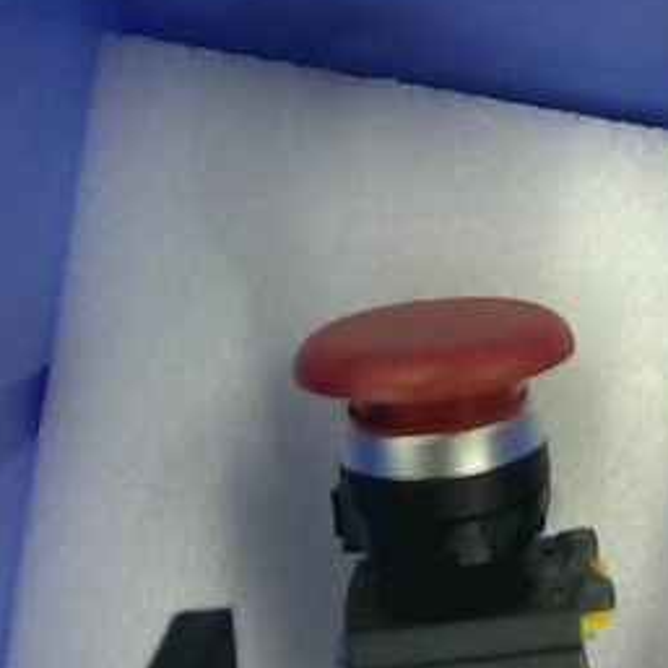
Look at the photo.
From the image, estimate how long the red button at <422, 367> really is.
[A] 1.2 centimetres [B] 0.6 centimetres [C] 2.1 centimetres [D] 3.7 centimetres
D
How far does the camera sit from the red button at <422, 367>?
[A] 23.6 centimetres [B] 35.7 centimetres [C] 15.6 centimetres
C
